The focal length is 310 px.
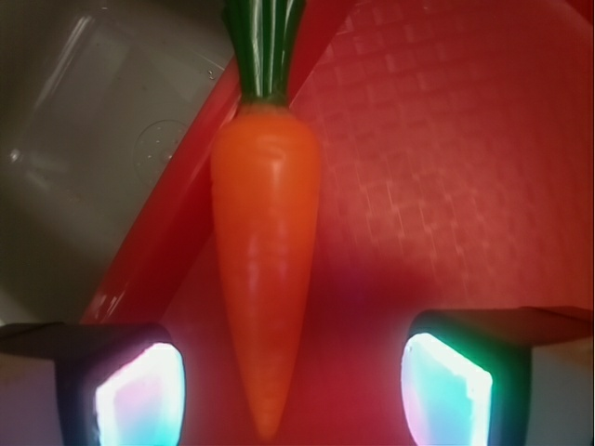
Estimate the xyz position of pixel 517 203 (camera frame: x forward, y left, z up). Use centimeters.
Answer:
(11.7, -9.4, 1.0)

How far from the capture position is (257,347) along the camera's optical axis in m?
0.099

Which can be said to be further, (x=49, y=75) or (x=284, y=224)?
(x=49, y=75)

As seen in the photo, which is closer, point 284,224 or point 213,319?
point 284,224

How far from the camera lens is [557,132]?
114mm

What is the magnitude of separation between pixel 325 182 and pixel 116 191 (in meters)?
0.089

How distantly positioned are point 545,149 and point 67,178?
20.3 cm

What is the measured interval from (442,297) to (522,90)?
0.295 ft

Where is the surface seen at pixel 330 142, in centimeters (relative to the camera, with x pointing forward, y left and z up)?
(12.1, -1.9, 3.3)

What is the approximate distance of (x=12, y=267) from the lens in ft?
0.442

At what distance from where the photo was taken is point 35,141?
131mm

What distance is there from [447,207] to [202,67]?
0.114m

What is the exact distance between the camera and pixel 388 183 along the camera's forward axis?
12.0cm

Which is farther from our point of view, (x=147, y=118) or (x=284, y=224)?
(x=147, y=118)

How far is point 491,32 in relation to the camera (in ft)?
0.375

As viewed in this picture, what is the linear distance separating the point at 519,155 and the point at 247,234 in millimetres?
112

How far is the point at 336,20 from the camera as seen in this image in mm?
117

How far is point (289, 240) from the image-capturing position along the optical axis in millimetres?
95

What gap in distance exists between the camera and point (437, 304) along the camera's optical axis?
121 millimetres

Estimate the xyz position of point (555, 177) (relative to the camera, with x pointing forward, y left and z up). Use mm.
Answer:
(115, -111, 21)

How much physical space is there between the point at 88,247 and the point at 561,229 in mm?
200
